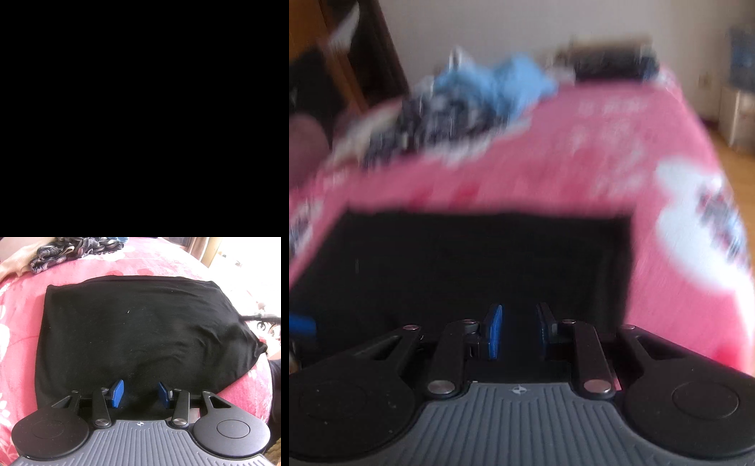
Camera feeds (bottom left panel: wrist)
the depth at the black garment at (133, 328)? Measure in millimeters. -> 185 mm, roughly.
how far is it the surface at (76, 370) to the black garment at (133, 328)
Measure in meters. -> It comes to 0.095 m.
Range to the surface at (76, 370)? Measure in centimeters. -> That's 13.8 cm.
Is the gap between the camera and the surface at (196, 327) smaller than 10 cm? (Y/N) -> N
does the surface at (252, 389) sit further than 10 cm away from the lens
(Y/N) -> Y
